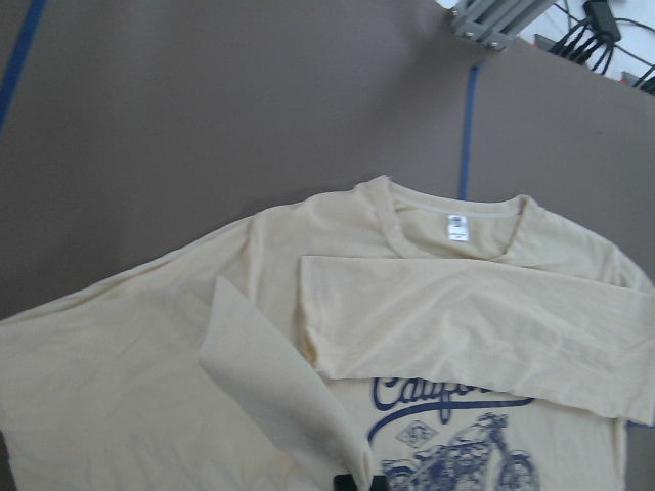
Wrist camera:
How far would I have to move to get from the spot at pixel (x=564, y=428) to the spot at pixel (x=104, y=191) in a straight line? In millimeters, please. 463
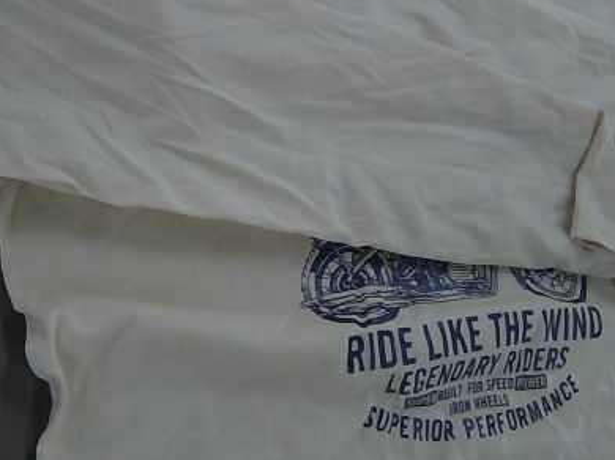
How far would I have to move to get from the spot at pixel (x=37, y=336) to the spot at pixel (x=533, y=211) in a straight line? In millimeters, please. 265
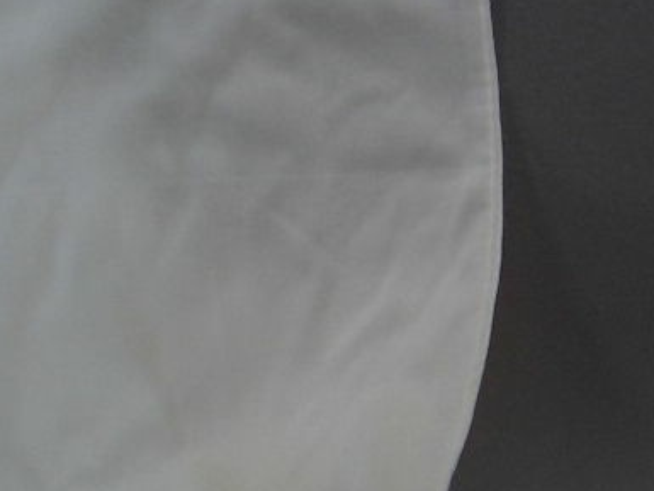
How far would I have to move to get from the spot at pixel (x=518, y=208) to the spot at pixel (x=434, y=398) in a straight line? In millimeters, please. 53
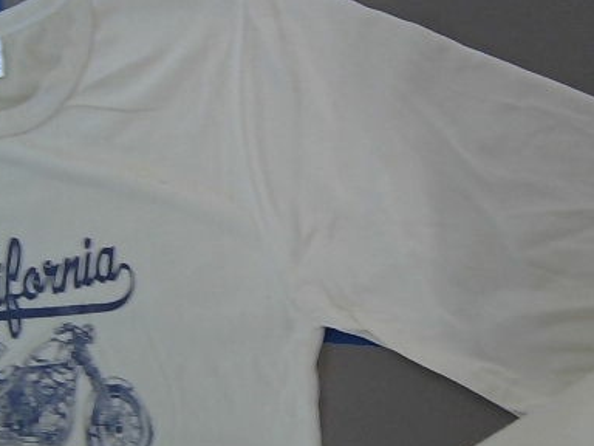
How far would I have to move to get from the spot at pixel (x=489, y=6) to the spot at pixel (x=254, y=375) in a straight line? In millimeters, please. 217
